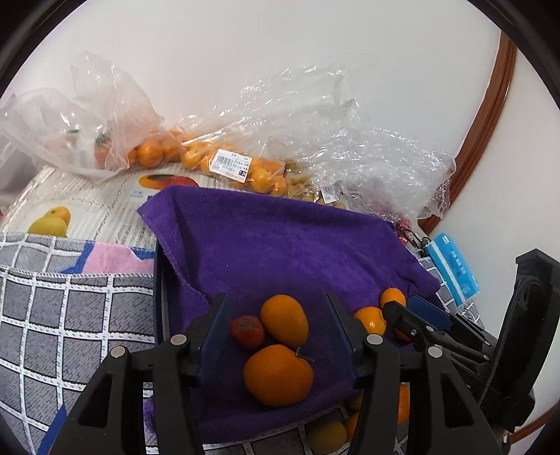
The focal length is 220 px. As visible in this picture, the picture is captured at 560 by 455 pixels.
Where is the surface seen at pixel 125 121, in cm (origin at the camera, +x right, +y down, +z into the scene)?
(-15.1, -12.2, 15.1)

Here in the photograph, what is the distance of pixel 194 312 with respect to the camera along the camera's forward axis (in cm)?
14.1

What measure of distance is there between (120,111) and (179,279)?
0.167 m

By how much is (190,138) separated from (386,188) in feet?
1.062

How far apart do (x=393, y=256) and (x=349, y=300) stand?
138 mm

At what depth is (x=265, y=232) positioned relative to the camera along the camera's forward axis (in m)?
0.243

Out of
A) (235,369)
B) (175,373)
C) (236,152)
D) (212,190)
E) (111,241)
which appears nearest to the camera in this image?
(175,373)

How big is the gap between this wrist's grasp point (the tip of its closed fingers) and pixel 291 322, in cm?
2.6

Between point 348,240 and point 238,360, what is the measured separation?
22.6 cm

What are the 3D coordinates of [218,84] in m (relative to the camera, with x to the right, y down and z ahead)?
(-0.094, -0.256, 0.268)

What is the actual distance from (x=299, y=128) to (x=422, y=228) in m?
0.568

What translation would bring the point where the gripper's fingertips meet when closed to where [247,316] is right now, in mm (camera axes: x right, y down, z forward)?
(-20, 16, 11)

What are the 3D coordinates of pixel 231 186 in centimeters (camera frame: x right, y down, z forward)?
(-6.3, -8.0, 29.3)

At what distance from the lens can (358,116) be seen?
353 mm

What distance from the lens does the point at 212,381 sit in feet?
0.375

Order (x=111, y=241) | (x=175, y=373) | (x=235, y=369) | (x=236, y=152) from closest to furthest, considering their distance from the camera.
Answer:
(x=175, y=373) → (x=235, y=369) → (x=111, y=241) → (x=236, y=152)

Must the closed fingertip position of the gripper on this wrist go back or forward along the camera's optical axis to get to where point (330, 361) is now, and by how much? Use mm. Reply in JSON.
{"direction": "forward", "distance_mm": 26}

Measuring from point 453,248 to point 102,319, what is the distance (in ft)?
1.770

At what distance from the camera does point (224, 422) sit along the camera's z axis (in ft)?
0.251

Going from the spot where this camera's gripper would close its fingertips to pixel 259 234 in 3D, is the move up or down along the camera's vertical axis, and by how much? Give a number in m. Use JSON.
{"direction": "up", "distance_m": 0.044}

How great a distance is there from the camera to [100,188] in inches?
7.43

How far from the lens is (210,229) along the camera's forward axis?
207mm

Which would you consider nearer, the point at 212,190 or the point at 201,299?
the point at 201,299

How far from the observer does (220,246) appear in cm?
20.3

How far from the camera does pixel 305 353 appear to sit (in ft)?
0.506

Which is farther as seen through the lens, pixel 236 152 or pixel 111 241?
pixel 236 152
